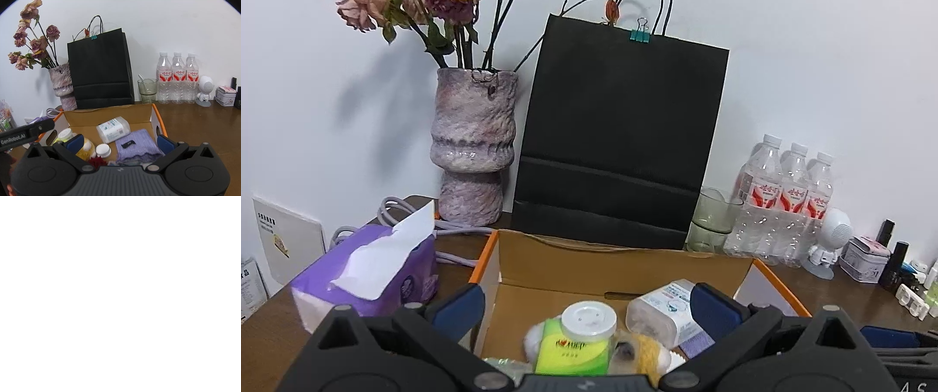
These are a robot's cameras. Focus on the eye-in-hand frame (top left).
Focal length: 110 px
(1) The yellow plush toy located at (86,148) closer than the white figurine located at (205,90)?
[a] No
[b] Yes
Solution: b
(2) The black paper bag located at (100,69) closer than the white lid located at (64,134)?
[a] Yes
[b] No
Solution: b
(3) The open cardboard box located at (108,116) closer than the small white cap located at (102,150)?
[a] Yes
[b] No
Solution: b
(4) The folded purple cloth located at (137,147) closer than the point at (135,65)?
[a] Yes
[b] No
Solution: a
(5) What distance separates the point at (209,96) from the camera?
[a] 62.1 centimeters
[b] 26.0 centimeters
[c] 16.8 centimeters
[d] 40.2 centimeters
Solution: d
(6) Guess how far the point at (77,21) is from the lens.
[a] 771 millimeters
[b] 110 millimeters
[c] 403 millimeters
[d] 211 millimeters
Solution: c
